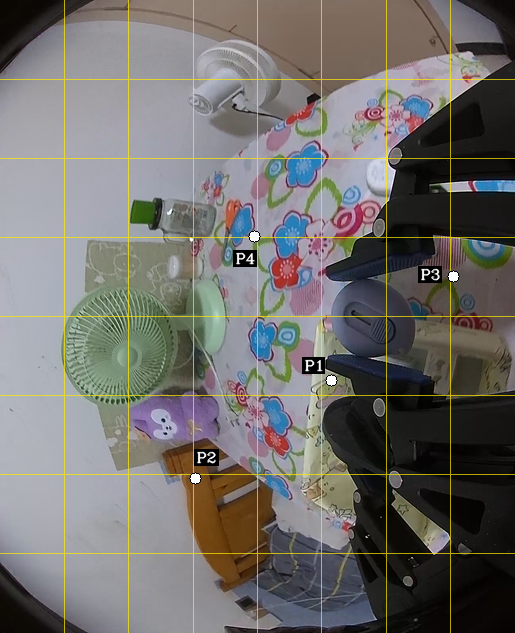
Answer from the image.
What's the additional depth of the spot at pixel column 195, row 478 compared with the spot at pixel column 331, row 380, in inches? Around 14in deeper.
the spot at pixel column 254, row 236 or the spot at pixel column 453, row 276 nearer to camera It looks like the spot at pixel column 453, row 276 is nearer.
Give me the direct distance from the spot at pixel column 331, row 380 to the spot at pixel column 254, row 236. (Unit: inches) Roughly 11in.
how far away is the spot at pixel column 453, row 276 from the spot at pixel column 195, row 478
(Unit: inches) Roughly 30in in a straight line.
